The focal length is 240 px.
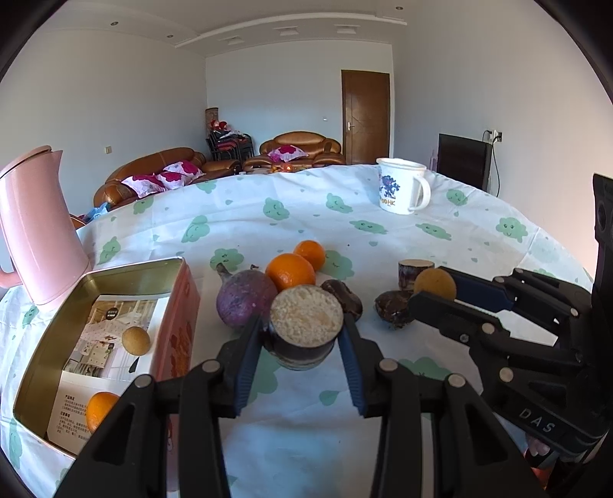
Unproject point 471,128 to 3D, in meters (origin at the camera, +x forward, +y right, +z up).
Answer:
(1.414, 1.534, 1.191)

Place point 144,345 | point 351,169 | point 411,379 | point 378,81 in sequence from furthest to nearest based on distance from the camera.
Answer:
point 378,81, point 351,169, point 144,345, point 411,379

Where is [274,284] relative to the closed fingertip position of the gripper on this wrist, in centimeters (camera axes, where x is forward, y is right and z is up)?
(5.9, -2.0, 1.7)

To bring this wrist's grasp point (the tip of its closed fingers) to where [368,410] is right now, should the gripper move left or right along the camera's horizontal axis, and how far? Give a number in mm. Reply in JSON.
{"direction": "right", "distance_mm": 23}

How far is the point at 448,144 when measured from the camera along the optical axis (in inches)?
56.18

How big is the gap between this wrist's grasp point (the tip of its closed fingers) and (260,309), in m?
0.047

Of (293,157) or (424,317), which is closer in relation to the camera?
(424,317)

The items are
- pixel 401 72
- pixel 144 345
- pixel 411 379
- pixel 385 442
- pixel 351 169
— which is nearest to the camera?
pixel 385 442

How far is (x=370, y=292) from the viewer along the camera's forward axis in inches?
8.87

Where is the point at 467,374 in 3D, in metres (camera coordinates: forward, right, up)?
(0.132, 0.131, -0.088)

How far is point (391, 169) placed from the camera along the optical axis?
0.368 metres

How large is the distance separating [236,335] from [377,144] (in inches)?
174.99

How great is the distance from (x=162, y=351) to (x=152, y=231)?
11.66 inches

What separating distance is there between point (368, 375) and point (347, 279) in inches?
6.93

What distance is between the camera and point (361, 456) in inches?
3.84

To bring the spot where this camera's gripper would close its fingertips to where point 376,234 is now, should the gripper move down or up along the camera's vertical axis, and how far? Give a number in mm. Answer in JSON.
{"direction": "up", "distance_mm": 75}

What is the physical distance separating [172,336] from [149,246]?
26.1 centimetres

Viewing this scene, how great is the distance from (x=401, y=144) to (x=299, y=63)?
2339 mm

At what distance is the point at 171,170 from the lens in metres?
2.420

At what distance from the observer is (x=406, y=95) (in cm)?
267.9

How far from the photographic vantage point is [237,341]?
0.093 m

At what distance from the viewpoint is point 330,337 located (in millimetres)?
101

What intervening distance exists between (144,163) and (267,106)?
2.491 metres

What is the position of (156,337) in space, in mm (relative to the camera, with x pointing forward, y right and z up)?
(175, -130, -68)

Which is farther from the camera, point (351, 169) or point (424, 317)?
point (351, 169)

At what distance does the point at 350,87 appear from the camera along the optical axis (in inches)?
127.28

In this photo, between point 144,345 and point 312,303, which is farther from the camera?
point 144,345
